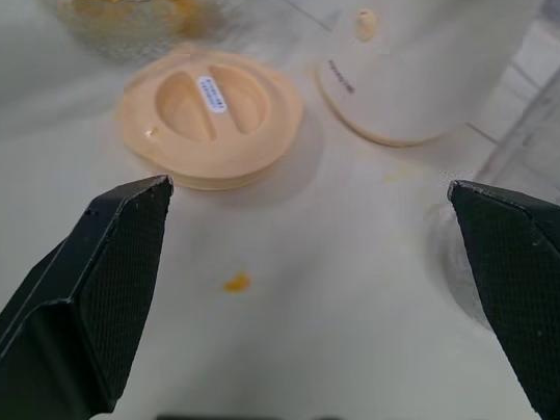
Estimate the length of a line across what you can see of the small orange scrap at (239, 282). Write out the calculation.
Actual span ≈ 1.6 cm
Opposite edges: (223, 282), (249, 282)
Span in the image = 249 − 223 = 26 px
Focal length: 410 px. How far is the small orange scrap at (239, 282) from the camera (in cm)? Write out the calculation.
Depth = focal length × actual span ÷ span in the image = 410 × 1.6 ÷ 26 = 25.2 cm
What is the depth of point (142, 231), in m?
0.081
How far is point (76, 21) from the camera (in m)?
0.336
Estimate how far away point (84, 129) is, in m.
0.300
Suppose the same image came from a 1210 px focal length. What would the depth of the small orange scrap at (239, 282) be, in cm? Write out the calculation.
Depth = focal length × actual span ÷ span in the image = 1210 × 1.6 ÷ 26 = 74.5 cm
